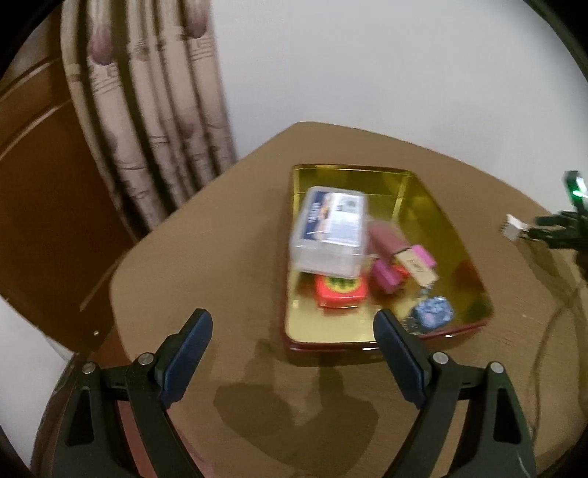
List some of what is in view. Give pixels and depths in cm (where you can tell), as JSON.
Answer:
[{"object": "clear plastic box", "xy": [328, 232]}, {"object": "curtain", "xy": [147, 128], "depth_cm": 47.7}, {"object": "red-orange packet", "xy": [340, 294], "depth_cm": 18.9}]

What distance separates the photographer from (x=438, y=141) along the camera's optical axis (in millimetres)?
432

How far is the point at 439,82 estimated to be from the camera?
328 millimetres

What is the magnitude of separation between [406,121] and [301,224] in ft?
1.552

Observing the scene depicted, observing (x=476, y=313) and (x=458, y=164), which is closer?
(x=476, y=313)

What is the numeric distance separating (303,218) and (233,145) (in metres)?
0.711

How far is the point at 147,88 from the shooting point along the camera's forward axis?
0.402m

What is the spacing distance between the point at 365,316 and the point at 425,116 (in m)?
0.501

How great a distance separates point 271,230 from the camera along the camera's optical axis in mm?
274

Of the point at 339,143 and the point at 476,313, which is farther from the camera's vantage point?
the point at 339,143

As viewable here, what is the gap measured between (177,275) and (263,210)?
0.463 feet

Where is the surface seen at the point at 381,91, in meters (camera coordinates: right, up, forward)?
(0.211, 0.380, 0.420)

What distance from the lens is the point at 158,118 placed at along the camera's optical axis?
19.21 inches

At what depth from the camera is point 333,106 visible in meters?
0.508

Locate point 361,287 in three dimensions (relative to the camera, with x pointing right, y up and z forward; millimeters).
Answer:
(59, -34, 192)

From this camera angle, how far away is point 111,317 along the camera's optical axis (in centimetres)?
67.9

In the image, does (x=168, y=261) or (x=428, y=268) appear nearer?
(x=428, y=268)

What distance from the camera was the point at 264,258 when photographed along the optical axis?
9.68 inches
